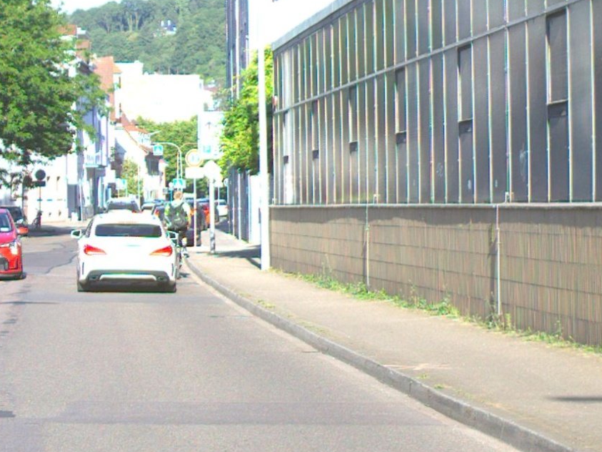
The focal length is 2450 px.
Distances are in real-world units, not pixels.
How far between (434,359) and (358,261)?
1719 centimetres

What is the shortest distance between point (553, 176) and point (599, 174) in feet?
7.00

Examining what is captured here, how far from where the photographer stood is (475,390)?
19587 mm

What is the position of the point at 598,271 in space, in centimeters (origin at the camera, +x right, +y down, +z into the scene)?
(278, 42, 2304)

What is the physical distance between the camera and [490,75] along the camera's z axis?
28.8 metres

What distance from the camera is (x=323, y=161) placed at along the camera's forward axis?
4654 centimetres

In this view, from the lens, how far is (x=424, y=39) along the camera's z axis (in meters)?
33.6

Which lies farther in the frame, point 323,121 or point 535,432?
point 323,121

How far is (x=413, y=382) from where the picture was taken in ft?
70.5

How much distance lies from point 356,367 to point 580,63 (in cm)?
377

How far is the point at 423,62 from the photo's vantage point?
111 ft

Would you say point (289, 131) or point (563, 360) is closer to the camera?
point (563, 360)

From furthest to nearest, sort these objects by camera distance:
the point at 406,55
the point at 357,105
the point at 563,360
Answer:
the point at 357,105
the point at 406,55
the point at 563,360

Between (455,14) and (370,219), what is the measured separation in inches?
311

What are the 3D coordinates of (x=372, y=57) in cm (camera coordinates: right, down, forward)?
(116, -270, 3960)

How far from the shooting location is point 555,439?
15.5m

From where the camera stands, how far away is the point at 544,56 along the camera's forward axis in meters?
25.9

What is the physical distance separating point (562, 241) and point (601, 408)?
6.83m

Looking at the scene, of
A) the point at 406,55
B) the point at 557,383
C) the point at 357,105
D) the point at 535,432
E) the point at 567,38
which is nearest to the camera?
the point at 535,432

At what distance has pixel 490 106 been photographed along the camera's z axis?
28835mm

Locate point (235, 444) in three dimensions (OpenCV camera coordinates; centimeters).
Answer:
(-44, 146, 1649)

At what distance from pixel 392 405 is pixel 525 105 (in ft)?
24.5

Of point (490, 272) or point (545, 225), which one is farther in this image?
point (490, 272)
